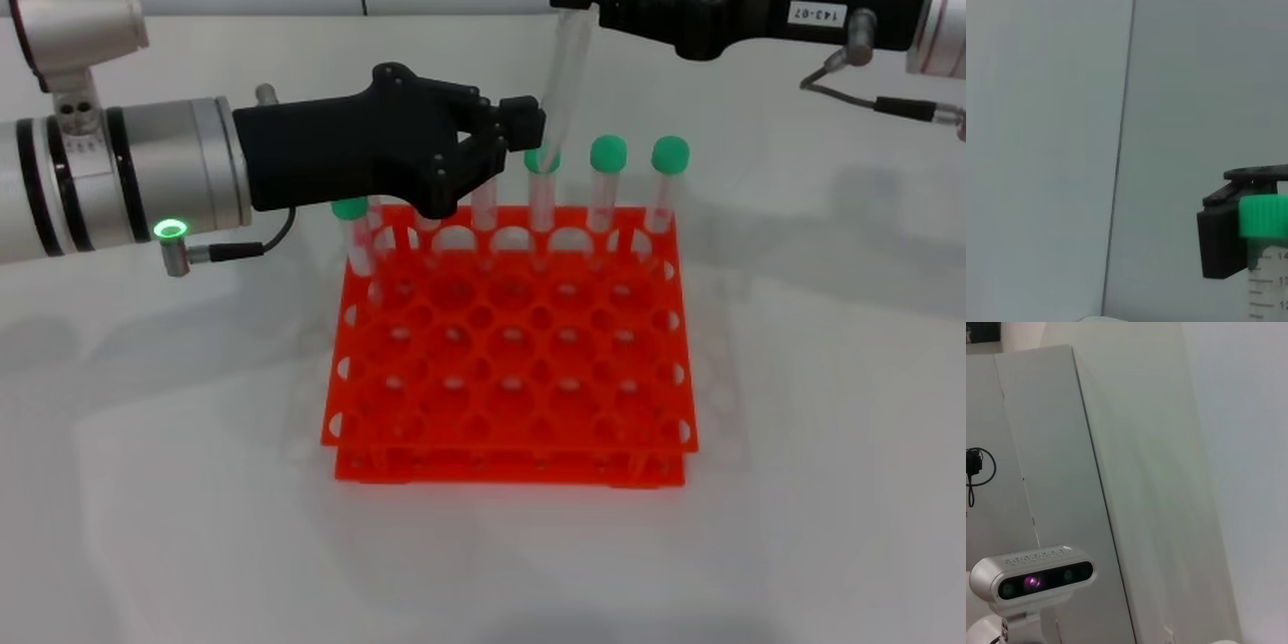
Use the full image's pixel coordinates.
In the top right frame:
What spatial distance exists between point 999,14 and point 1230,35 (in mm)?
336

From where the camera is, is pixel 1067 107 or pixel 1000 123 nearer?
pixel 1000 123

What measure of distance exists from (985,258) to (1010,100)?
14.1 centimetres

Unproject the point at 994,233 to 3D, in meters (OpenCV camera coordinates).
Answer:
(-0.118, 0.065, 0.624)

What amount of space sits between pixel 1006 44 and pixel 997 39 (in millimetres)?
14

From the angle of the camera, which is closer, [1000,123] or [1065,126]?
[1000,123]

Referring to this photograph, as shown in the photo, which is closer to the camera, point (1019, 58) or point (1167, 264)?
point (1019, 58)

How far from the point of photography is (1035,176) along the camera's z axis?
2.238ft

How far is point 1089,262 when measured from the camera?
844 mm

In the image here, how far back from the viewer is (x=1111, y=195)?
88.0cm

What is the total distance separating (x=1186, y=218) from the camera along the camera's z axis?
86.2 centimetres

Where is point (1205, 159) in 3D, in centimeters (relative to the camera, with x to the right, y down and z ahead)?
(9.4, -0.2, 85.0)

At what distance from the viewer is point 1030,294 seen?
27.73 inches

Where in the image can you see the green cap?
[1276, 218]

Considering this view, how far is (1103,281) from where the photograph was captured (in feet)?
2.938

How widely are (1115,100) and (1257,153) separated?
0.180 metres

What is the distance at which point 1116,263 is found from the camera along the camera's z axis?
89.7cm

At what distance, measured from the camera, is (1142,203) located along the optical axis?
0.881m
